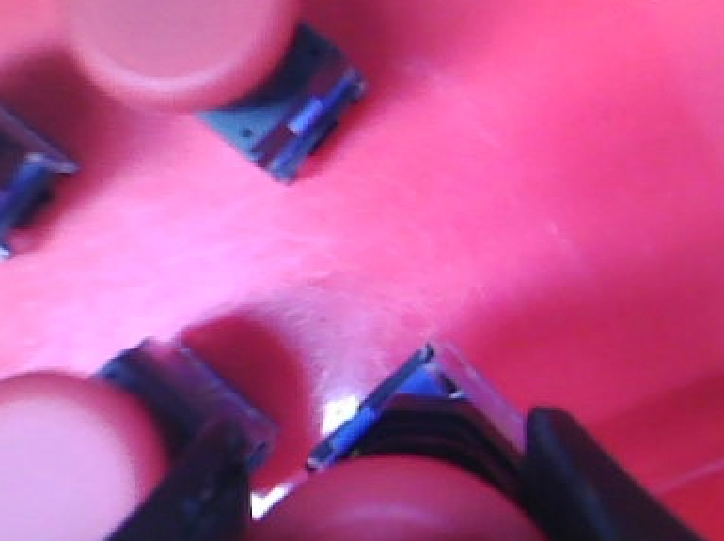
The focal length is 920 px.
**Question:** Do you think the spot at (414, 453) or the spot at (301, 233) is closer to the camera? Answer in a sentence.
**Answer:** From the camera's viewpoint, the closer of the spot at (414, 453) and the spot at (301, 233) is the spot at (414, 453).

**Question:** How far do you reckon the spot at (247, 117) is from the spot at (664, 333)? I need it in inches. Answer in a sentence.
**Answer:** The Euclidean distance from the spot at (247, 117) to the spot at (664, 333) measures 4.1in.

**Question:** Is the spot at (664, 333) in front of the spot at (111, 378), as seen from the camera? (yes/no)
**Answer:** no

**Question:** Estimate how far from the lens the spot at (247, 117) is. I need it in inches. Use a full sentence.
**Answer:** The distance between the camera and the spot at (247, 117) comes out to 7.0in.

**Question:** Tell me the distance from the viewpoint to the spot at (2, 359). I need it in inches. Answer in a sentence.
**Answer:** Seen from the camera, the spot at (2, 359) lies at a depth of 8.6in.

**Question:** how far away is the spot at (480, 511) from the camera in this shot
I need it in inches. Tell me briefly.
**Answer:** The scene depth at the spot at (480, 511) is 3.4in.

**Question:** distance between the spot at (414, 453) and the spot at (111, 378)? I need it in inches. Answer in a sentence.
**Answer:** The straight-line distance between the spot at (414, 453) and the spot at (111, 378) is 3.4in.

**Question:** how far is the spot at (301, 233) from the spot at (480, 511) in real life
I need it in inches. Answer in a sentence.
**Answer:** The actual distance between the spot at (480, 511) and the spot at (301, 233) is close to 5.3in.

